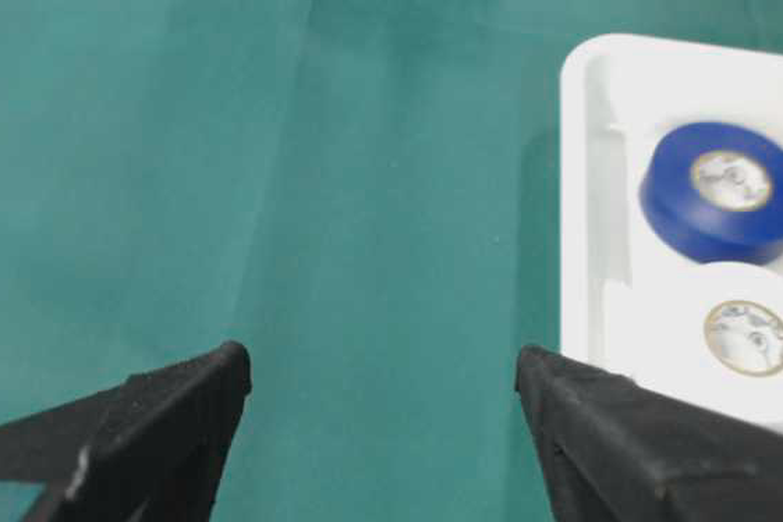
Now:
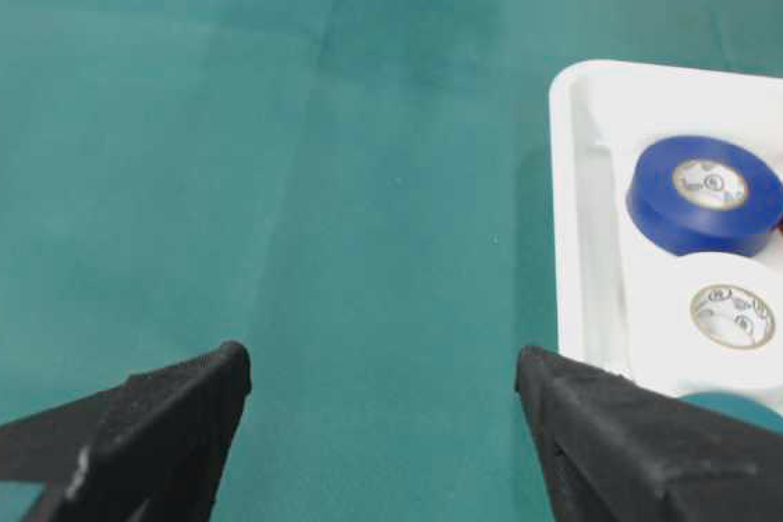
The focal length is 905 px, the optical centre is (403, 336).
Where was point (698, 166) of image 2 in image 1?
[719, 158]
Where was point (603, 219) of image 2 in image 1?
[614, 214]
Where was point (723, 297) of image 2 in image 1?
[738, 313]
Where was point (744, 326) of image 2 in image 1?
[760, 344]
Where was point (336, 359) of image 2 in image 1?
[321, 374]
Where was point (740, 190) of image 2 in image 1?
[763, 186]
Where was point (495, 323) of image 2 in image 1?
[493, 334]
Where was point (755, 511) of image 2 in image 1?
on the gripper
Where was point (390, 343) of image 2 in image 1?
[380, 355]
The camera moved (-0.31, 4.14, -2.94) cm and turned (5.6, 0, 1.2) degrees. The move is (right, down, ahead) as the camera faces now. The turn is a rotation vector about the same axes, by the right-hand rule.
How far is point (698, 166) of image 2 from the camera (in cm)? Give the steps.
Same point in image 1: (719, 158)
Lens distortion: small
With the camera's turn undone = (719, 158) rotated by (-5.6, 0, -1.2) degrees = (712, 242)
Parallax in y = 242 - 166 = 76 px
Pixels from centre = 242 - 336 = -94 px
Depth = (focal length * move down - pixels from centre * move ahead) / parallax = (905 * 4.14 - (-94) * (-2.94)) / 76 = (3746.7 - 276.36) / 76 = 3470.34 / 76 = 45.7 cm
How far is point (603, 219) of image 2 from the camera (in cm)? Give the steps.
Same point in image 1: (614, 214)
Lens distortion: small
With the camera's turn undone = (614, 214) rotated by (-5.6, 0, -1.2) degrees = (611, 299)
Parallax in y = 299 - 219 = 80 px
Pixels from centre = 299 - 336 = -37 px
Depth = (focal length * move down - pixels from centre * move ahead) / parallax = (905 * 4.14 - (-37) * (-2.94)) / 80 = (3746.7 - 108.78) / 80 = 3637.92 / 80 = 45.5 cm
